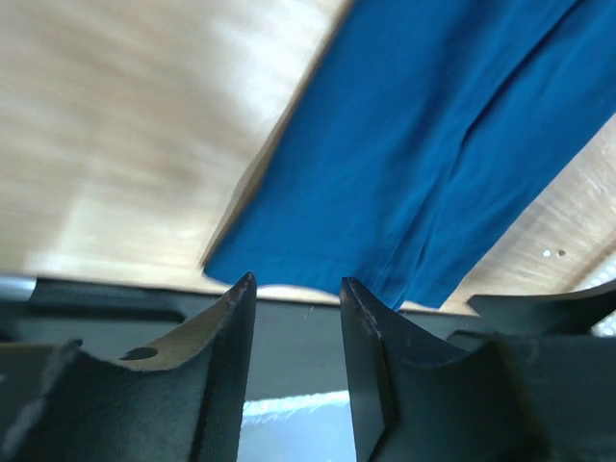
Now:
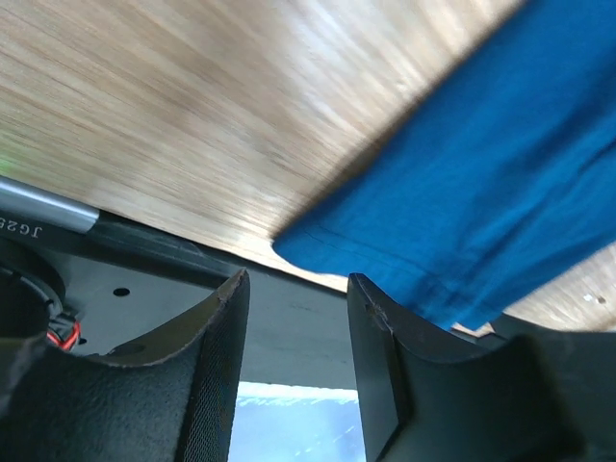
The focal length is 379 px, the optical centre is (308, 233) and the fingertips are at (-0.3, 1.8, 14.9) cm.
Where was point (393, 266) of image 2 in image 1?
[324, 265]
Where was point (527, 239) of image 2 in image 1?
[439, 215]
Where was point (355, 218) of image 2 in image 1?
[268, 232]
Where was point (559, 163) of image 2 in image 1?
[434, 145]
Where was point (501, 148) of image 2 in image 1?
[377, 144]
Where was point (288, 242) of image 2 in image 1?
[216, 268]
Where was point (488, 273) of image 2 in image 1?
[411, 254]
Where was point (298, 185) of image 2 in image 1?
[208, 217]
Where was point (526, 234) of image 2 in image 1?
[435, 211]
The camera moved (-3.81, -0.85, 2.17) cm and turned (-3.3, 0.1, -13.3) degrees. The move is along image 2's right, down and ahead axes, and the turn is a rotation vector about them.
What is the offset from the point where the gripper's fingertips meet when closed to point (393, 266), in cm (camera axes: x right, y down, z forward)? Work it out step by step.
Same point in image 1: (324, 265)
Lens distortion: small
With the camera's turn undone = (324, 265) rotated by (3.3, -0.1, 13.3) degrees = (318, 246)
Disparity in x = 318 - 393 = -75 px
Pixels from centre = 318 - 308 = 10 px
Depth = (focal length * move right - pixels from centre * move ahead) / disparity = (379 * (-3.81) - 10 * 2.17) / (-75) = (-1443.99 - 21.7) / (-75) = -1465.69 / (-75) = 19.5 cm
Right of the camera = (x - centre x) * depth / focal length = (393 - 308) * 19.5 / 379 = 4.4 cm
Down from the camera = (y - centre y) * depth / focal length = (266 - 233) * 19.5 / 379 = 1.7 cm
From the fingertips = (right, down, depth) - fingertips = (4.4, 1.7, 19.5) - (-0.3, 1.8, 14.9) = (4.7, -0.1, 4.6) cm
Would closing now pinch that exact spot? no
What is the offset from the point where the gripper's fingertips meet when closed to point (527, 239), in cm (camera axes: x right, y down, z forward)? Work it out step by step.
Same point in image 1: (439, 215)
Lens distortion: small
With the camera's turn undone = (439, 215) rotated by (3.3, -0.1, 13.3) degrees = (442, 224)
Disparity in x = 442 - 527 = -85 px
Pixels from centre = 442 - 308 = 134 px
Depth = (focal length * move right - pixels from centre * move ahead) / disparity = (379 * (-3.81) - 134 * 2.17) / (-85) = (-1443.99 - 290.78) / (-85) = -1734.77 / (-85) = 20.4 cm
Right of the camera = (x - centre x) * depth / focal length = (527 - 308) * 20.4 / 379 = 11.8 cm
Down from the camera = (y - centre y) * depth / focal length = (239 - 233) * 20.4 / 379 = 0.3 cm
From the fingertips = (right, down, depth) - fingertips = (11.8, 0.3, 20.4) - (-0.3, 1.8, 14.9) = (12.1, -1.5, 5.5) cm
Would closing now pinch that exact spot? no
